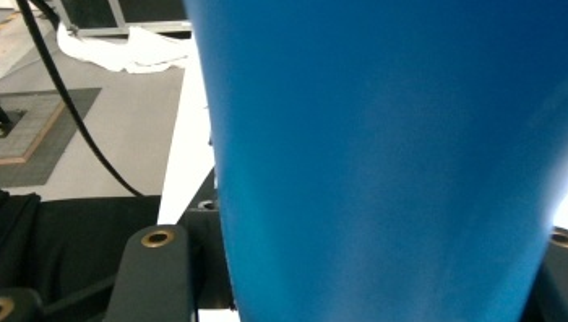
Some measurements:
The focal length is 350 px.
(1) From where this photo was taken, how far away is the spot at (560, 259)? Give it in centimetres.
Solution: 6.6
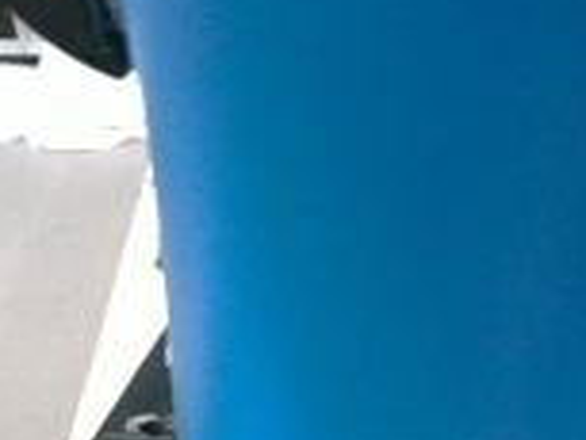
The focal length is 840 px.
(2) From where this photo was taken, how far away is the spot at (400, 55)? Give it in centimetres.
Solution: 4.0
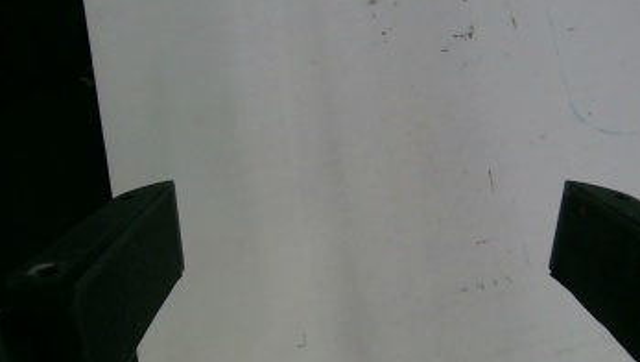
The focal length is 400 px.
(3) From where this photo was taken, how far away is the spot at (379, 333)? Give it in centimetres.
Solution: 24.9
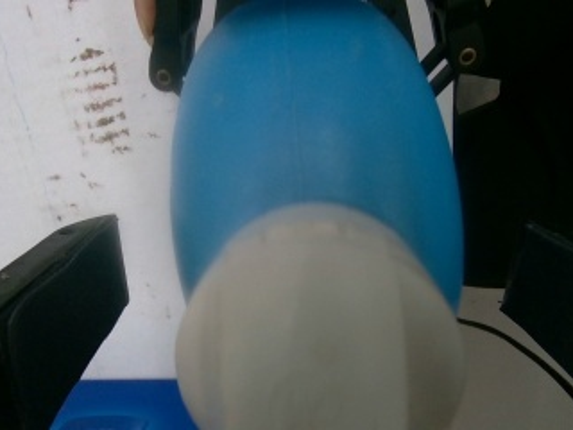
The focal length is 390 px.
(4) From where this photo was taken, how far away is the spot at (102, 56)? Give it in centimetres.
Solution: 26.0
